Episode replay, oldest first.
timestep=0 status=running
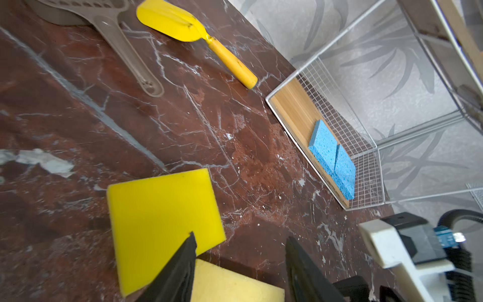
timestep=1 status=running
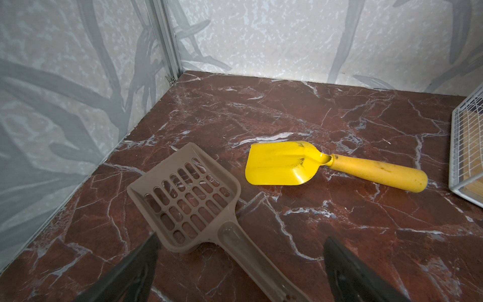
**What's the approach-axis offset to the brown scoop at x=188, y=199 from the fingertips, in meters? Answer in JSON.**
{"value_m": 0.092}

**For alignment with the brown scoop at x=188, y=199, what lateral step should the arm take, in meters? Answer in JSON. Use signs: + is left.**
{"left_m": 0.059}

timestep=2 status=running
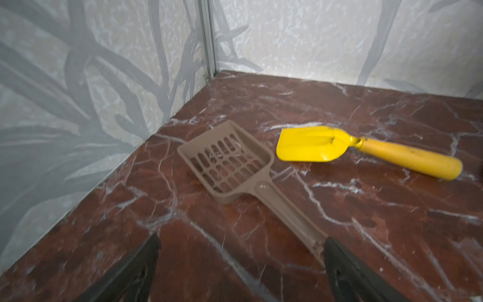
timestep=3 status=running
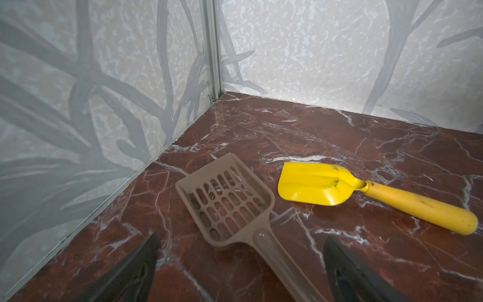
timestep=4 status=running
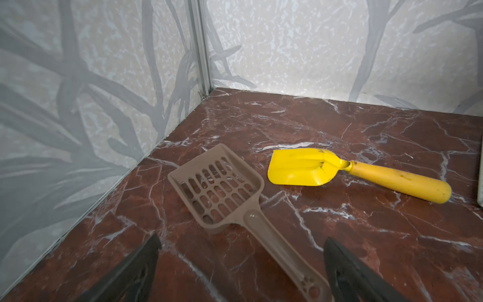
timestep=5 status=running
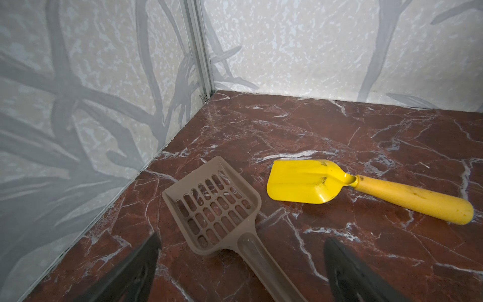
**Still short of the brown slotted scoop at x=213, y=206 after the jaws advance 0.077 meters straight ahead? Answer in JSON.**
{"value": true}

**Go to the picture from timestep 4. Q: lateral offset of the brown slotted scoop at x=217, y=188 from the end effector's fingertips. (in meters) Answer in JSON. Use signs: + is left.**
{"left_m": 0.029}

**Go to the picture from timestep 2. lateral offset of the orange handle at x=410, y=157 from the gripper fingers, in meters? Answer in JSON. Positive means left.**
{"left_m": -0.198}

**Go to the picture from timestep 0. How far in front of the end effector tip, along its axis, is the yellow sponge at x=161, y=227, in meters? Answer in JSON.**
{"value_m": 0.037}

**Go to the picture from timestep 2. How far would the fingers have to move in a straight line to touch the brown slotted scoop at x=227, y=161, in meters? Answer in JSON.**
{"value_m": 0.138}

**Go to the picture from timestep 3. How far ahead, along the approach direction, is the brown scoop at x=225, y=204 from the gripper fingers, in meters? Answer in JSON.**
{"value_m": 0.103}

